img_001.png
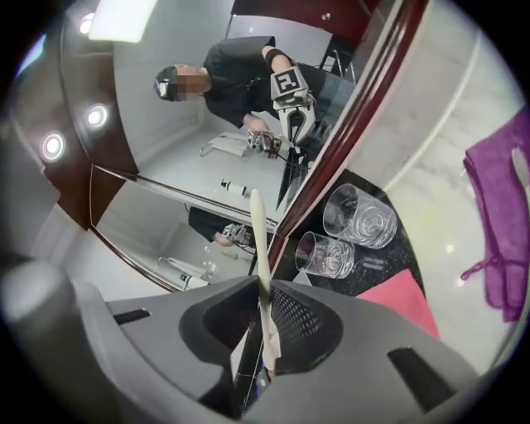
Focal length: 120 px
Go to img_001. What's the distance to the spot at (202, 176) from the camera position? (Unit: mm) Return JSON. {"estimate_mm": 819}
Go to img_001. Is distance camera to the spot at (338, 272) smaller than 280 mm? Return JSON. {"estimate": true}
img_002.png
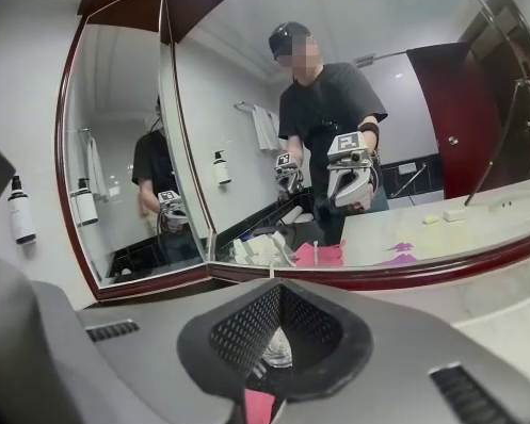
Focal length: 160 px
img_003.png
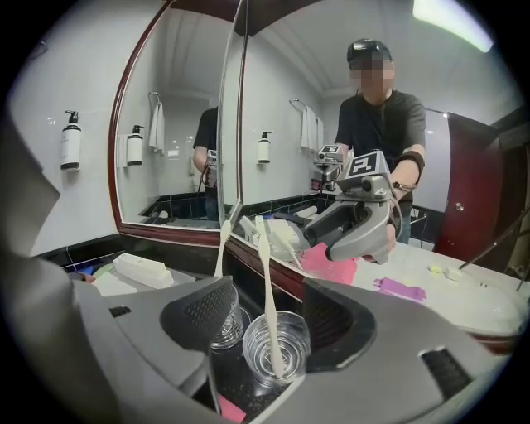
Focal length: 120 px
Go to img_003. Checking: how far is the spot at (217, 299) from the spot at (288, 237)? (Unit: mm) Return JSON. {"estimate_mm": 343}
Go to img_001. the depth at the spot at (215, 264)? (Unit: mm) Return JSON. {"estimate_mm": 1505}
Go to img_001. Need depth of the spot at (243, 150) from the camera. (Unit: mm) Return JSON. {"estimate_mm": 1081}
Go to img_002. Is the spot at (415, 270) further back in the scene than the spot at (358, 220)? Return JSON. {"estimate": false}
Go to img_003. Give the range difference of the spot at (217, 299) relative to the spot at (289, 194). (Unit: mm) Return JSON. {"estimate_mm": -894}
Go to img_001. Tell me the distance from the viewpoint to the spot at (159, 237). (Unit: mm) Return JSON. {"estimate_mm": 1440}
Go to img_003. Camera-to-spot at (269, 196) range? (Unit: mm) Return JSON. {"estimate_mm": 787}
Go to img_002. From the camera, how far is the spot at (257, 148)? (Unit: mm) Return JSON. {"estimate_mm": 1132}
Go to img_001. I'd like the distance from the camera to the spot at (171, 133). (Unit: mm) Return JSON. {"estimate_mm": 1020}
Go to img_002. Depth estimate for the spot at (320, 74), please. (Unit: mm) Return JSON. {"estimate_mm": 540}
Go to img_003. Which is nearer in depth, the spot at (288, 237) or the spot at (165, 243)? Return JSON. {"estimate": "spot at (165, 243)"}
